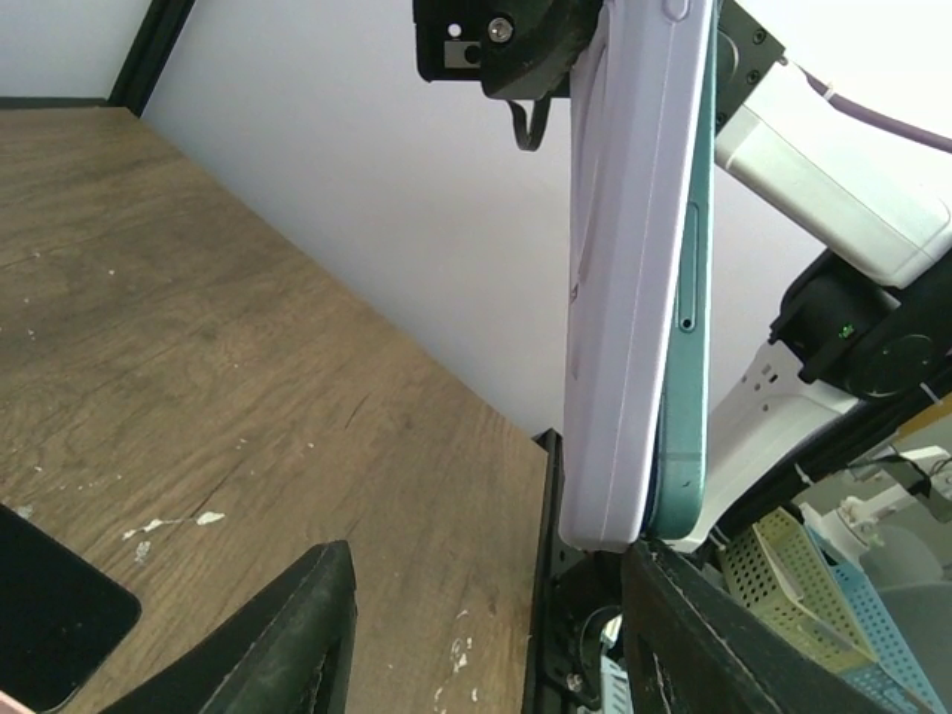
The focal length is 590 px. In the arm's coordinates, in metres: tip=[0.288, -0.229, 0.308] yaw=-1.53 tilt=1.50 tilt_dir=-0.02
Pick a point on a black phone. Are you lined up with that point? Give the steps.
Black phone: pixel (67, 616)
Going straight down, the gripper lands: below the image
Offset right in the image ≈ -0.057 m
Offset up in the image ≈ 0.133 m
Image right, in the arm's axes = (cos(yaw), sin(yaw)) = (cos(-1.53), sin(-1.53)) = (0.041, -0.999)
Image up, in the arm's axes = (-sin(yaw), cos(yaw)) = (0.999, 0.041)
Move = offset right * image right + offset up * image up = -0.057 * (0.041, -0.999) + 0.133 * (0.999, 0.041) = (0.131, 0.062) m
Goal = tip + move = (0.288, -0.229) + (0.131, 0.062) = (0.419, -0.167) m
Distance to move = sqrt(0.131^2 + 0.062^2) = 0.145 m
Lined up (within 0.02 m)? 0.145 >= 0.02, so no
